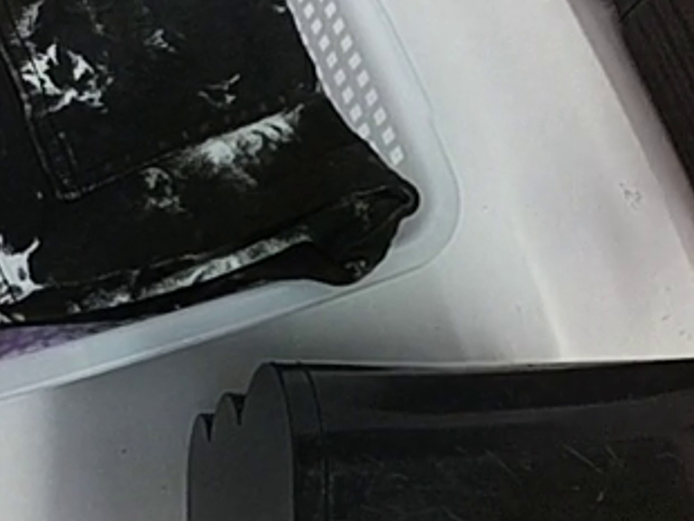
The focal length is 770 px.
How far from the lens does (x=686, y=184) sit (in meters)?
0.537

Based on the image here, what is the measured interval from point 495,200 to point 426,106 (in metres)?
0.144

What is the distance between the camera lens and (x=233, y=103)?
32.0cm

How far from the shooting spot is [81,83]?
0.294m

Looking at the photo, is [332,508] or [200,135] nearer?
[332,508]

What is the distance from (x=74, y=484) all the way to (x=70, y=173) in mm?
151

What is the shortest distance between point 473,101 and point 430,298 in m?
0.144

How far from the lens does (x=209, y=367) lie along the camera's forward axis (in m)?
0.375

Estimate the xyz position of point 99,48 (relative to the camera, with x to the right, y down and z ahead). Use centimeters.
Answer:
(-10.3, -8.9, 30.0)

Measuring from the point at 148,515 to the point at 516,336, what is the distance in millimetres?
229

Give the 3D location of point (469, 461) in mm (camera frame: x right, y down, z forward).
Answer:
(34, 55, 203)

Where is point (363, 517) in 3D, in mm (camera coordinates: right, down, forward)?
(5, 65, 188)

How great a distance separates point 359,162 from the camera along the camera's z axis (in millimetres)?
318

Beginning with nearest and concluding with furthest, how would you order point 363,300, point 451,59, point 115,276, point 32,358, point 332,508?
point 332,508 < point 32,358 < point 115,276 < point 363,300 < point 451,59

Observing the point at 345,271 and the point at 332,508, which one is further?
the point at 345,271

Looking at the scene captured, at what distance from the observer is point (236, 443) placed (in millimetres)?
255

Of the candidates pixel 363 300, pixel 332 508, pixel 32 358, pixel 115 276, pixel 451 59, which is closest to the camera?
pixel 332 508

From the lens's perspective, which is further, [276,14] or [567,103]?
[567,103]

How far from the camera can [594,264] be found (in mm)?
481

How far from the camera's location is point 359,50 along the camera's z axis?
1.150 ft

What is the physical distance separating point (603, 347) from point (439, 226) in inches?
7.85

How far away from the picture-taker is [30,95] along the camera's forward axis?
0.284 m

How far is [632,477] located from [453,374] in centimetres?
6.6
